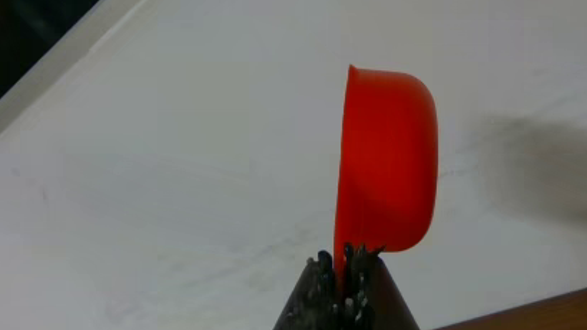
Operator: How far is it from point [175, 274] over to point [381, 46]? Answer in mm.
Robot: They're about 308 mm apart.
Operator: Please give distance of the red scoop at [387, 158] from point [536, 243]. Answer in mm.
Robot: Somewhere around 281 mm.
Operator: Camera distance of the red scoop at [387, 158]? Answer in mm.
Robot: I'd say 105 mm.
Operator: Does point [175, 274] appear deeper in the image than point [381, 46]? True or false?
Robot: true
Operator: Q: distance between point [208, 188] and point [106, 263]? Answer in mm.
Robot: Somewhere around 170 mm.
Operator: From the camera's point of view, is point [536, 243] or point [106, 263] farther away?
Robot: Point [106, 263].
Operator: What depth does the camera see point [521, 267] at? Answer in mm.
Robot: The depth is 347 mm.
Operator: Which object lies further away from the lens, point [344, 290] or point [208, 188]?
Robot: That's point [208, 188].
